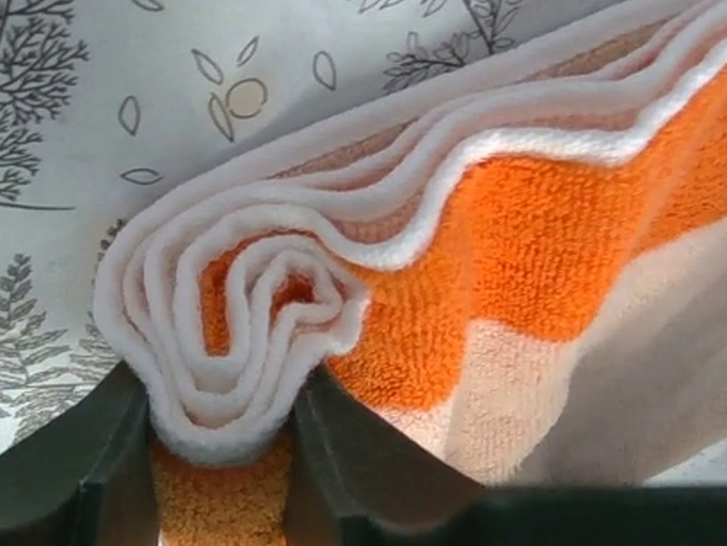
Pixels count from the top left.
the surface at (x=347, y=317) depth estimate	12.9cm
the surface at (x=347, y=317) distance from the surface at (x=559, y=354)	6.1cm
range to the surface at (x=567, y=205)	14.2cm
